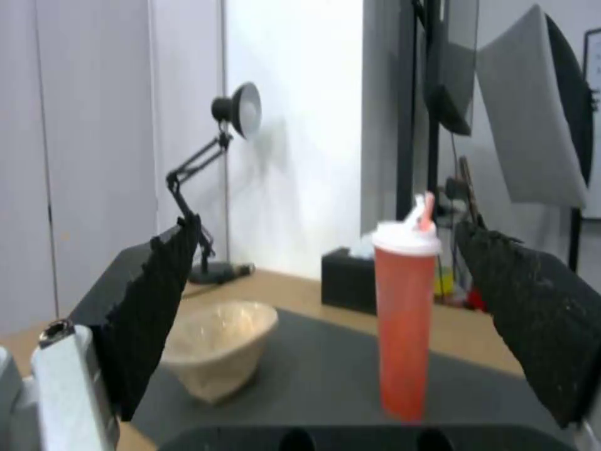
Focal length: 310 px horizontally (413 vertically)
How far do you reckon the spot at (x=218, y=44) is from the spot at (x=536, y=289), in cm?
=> 117.8 cm.
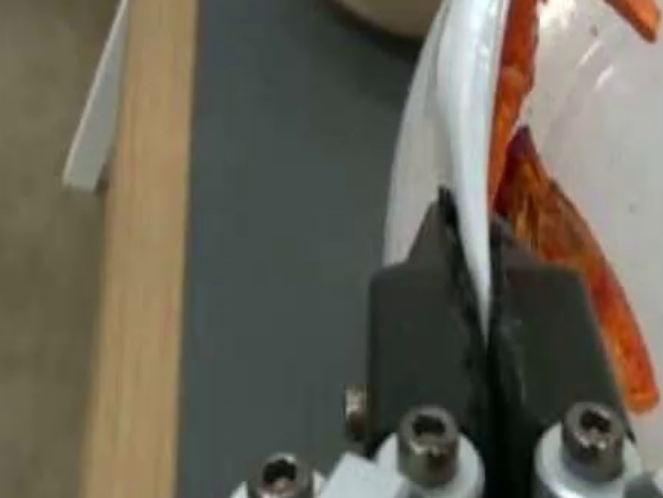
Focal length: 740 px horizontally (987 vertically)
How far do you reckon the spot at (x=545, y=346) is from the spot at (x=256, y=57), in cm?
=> 40.7 cm.
